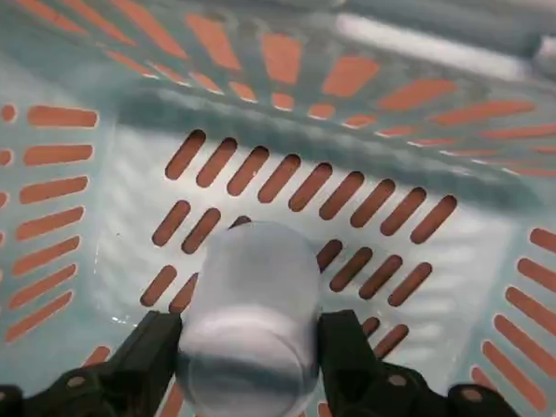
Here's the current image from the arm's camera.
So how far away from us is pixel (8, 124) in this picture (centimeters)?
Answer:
Its depth is about 13.1 centimeters.
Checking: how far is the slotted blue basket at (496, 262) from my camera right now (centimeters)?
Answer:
Approximately 20.6 centimeters.
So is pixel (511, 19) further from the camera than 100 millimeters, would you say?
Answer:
no
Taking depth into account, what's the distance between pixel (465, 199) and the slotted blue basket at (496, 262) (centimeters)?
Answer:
4.2 centimeters
